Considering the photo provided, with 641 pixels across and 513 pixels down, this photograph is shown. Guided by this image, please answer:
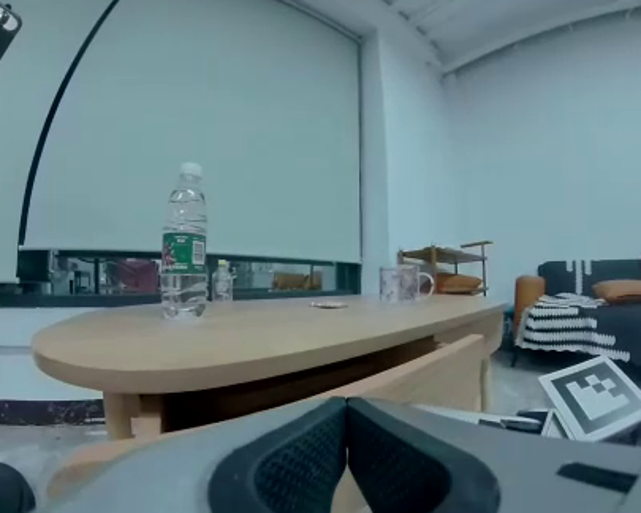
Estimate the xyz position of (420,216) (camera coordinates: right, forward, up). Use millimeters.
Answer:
(697, 1595, 297)

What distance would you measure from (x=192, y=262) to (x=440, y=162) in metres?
2.10

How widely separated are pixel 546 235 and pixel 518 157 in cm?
71.5

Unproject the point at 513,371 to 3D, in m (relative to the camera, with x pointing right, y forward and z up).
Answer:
(1.096, 1.008, -0.639)

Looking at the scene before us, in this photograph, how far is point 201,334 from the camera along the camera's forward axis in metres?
0.22

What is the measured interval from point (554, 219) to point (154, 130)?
2589 mm

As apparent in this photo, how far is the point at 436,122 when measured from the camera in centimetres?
188.8

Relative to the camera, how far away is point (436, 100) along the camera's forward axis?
195.8cm

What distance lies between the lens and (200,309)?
1.085 ft

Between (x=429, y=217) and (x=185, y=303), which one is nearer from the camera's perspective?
(x=185, y=303)

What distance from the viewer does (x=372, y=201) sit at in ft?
5.04

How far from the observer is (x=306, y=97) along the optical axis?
1423 millimetres

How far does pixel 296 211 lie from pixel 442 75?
7.975 feet

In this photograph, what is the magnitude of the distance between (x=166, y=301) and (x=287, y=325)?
17.8 cm

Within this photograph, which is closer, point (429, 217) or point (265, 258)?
point (265, 258)

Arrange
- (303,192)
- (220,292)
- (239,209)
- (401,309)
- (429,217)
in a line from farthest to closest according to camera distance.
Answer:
(429,217)
(303,192)
(239,209)
(220,292)
(401,309)

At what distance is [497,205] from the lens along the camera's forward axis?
1726 millimetres

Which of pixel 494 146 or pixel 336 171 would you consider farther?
pixel 494 146

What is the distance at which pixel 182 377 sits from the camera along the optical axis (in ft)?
0.41

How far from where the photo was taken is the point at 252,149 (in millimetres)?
1213

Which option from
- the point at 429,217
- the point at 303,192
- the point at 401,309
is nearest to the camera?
the point at 401,309

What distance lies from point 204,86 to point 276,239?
35.73 inches

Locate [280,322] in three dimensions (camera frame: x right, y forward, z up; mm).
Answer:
(-53, 308, -86)
